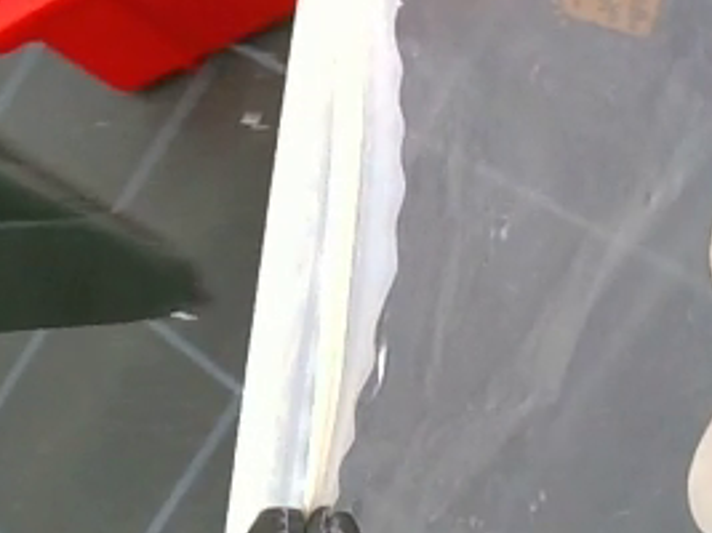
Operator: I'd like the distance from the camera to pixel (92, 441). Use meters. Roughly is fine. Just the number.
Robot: 0.40
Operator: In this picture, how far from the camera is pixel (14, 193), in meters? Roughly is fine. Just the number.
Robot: 0.21
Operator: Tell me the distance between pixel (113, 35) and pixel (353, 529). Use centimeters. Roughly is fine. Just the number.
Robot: 31
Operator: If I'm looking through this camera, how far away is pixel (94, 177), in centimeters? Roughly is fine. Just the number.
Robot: 44
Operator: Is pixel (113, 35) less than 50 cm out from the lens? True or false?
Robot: True
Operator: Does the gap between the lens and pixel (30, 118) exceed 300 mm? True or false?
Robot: True
